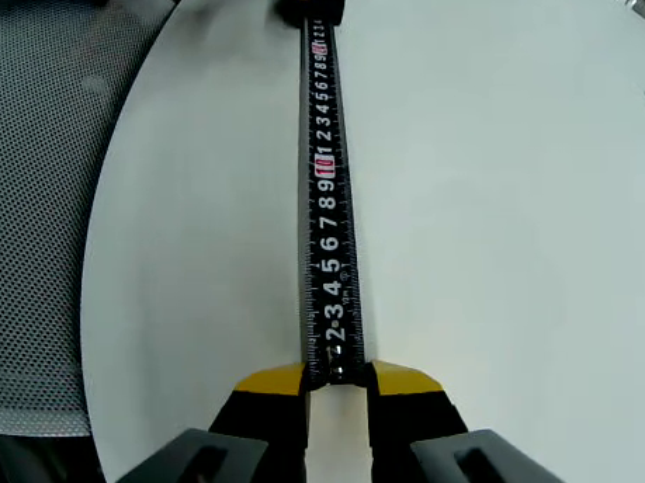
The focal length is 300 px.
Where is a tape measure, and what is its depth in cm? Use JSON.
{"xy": [329, 280], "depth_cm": 12.1}
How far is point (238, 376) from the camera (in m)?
0.124
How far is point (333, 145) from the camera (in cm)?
14.8
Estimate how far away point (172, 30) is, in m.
0.226
